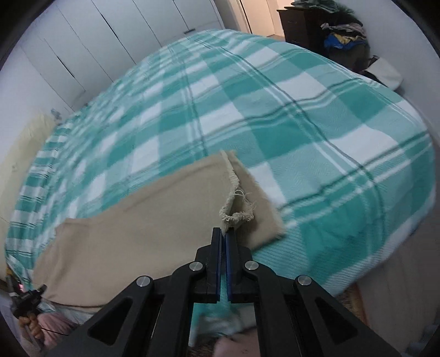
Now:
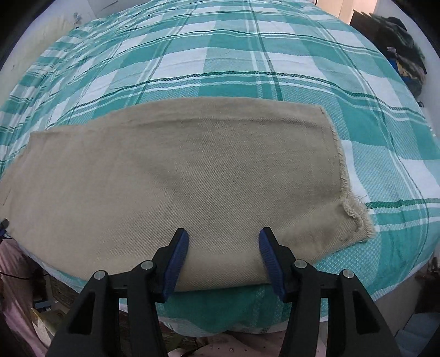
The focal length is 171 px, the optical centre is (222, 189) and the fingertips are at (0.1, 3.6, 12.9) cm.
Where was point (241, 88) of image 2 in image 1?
[183, 163]
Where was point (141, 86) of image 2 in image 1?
[126, 183]
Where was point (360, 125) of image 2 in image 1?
[278, 140]
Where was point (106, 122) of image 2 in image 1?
[111, 213]
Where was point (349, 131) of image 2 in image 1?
[266, 153]
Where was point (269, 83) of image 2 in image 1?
[200, 150]
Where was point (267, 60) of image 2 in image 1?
[198, 126]
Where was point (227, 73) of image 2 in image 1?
[173, 155]
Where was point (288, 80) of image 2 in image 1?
[212, 139]
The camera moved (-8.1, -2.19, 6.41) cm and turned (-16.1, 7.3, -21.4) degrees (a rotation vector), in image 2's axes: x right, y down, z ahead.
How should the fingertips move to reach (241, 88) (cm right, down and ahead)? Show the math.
In image 1: (183, 163)
Lens distortion: too large to triangulate
Depth ≈ 16.3 cm
Right of the camera ≈ 2.1 cm
Down from the camera ≈ -11.1 cm
From the fingertips = (right, down, depth) - fingertips = (2.1, -11.1, 16.3) - (0.1, 3.6, 12.9) = (2.0, -14.7, 3.4) cm
Between the fingers? no
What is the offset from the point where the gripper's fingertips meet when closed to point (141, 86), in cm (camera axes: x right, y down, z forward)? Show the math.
In image 1: (126, 183)
Lens distortion: significant, but it mostly cancels in the depth
With the camera's turn undone = (126, 183) rotated by (16.1, -7.3, 21.4) degrees = (106, 85)
Parallax in x = 106 - 141 = -35 px
Pixels from centre = 106 - 222 = -116 px
Depth = (focal length · move right - pixels from centre · move ahead) / parallax = (171 · (-8.1) - (-116) · 6.41) / (-35) = (-1385.1 - (-743.56)) / (-35) = -641.54 / (-35) = 18.3 cm
Right of the camera ≈ -11.2 cm
Down from the camera ≈ -14.0 cm
From the fingertips = (right, down, depth) - fingertips = (-11.2, -14.0, 18.3) - (0.1, 3.6, 12.9) = (-11.3, -17.6, 5.4) cm
Between the fingers? no
